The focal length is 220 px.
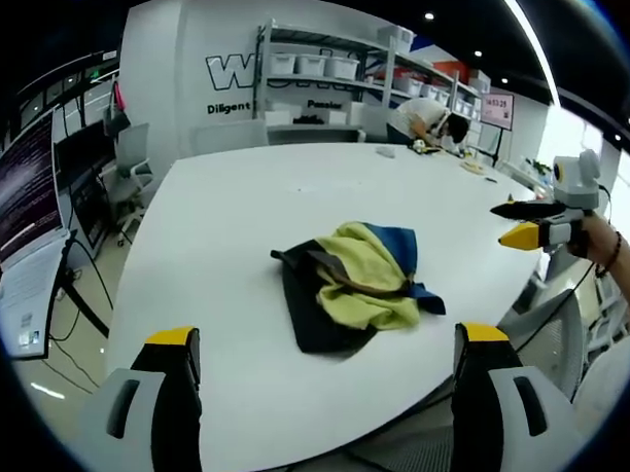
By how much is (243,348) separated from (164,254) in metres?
0.28

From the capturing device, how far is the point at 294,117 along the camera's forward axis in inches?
87.01

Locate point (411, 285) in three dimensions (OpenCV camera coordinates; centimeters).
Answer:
(15.2, 7.9, 31.8)

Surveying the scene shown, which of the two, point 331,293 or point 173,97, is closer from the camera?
point 331,293

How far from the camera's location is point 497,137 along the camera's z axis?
5.036ft

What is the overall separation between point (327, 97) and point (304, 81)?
16.45 inches

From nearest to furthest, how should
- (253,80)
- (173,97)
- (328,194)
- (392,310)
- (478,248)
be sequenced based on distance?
(392,310) → (478,248) → (328,194) → (173,97) → (253,80)

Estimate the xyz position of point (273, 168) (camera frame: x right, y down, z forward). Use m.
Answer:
(-0.162, -0.260, 0.803)

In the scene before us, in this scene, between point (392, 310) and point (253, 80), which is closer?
point (392, 310)

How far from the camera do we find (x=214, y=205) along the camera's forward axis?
55.5 centimetres

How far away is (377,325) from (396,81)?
3206 mm

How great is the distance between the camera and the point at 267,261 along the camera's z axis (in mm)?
394

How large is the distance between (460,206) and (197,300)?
0.82 metres

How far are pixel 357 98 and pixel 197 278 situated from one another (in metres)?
3.28

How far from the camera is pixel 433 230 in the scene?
0.51m

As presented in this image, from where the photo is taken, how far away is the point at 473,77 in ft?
9.26

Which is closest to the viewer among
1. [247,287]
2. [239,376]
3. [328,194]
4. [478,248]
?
[239,376]

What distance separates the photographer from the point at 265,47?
1433mm

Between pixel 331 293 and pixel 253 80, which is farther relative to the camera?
pixel 253 80

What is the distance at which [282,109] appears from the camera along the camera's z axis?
82.78 inches

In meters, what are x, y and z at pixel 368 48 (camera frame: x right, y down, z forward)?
(0.632, -2.345, 1.923)

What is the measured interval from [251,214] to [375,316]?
0.38 meters

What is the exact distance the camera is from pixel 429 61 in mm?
2586
